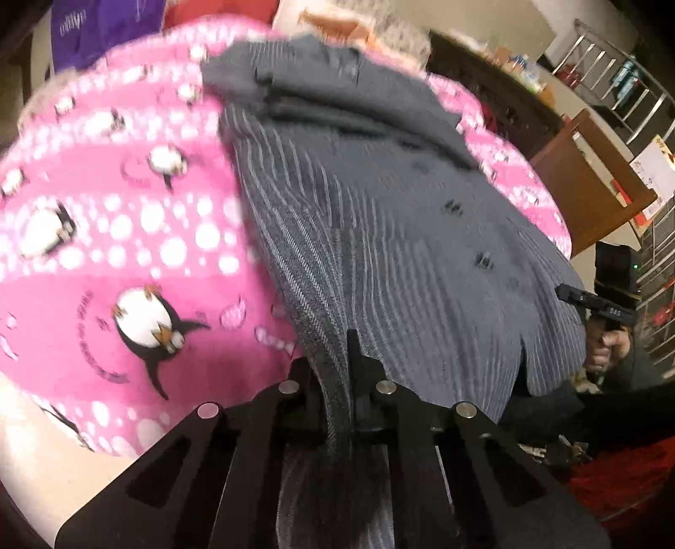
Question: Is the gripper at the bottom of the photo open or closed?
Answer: It looks closed or nearly closed, with its fingers pinching the fabric.

Question: Please identify which of the spot at x=144, y=235 and the spot at x=484, y=189 is nearest the camera.
Answer: Of the spot at x=144, y=235 and the spot at x=484, y=189, the shallower in depth is the spot at x=144, y=235.

Question: How far into the scene is the spot at x=194, y=395, counting from the camera? A rough figure will do.
Answer: The spot at x=194, y=395 lies at roughly 11 cm from the camera.

Question: depth of the pink penguin bedspread located at x=126, y=236
A rough figure will do.
Answer: The distance between the lens and the pink penguin bedspread located at x=126, y=236 is 13 cm.

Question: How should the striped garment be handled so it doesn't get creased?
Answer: Lift it gently by an edge, keep the fabric spread flat, and smooth it out before folding.

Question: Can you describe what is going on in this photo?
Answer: A gripper is holding the end of a grey striped garment that is spread over a bright pink cover printed with penguins and white dots. On the right, a person's hand holds another black device near the garment. Behind them are a wooden chair, a metal rack and various household items.

